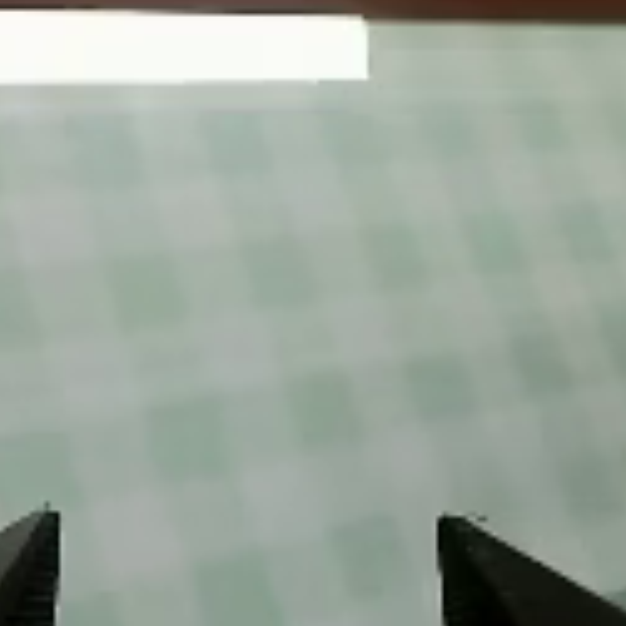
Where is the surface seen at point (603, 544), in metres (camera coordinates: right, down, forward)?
(0.160, 0.128, 0.660)

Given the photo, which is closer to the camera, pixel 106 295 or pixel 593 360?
pixel 106 295

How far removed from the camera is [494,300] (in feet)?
2.28

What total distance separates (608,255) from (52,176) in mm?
364

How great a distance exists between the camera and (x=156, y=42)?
64.6cm

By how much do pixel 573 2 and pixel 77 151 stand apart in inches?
16.45

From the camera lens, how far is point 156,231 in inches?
23.38

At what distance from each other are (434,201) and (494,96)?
0.353 ft

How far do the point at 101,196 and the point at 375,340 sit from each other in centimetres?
16.2

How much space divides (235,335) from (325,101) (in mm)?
171

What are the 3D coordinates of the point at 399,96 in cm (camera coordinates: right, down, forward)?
(5.2, -13.0, 72.6)

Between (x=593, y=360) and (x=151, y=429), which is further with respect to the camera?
(x=593, y=360)

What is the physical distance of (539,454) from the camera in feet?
2.17

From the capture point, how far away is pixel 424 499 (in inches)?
24.00

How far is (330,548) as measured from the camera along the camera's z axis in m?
0.57

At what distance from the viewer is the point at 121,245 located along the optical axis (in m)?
0.58

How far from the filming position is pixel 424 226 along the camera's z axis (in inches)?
27.20

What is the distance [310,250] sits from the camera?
2.099 feet

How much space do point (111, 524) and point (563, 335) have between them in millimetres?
317

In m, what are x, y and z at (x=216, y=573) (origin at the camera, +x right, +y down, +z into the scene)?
(-0.044, 0.118, 0.532)
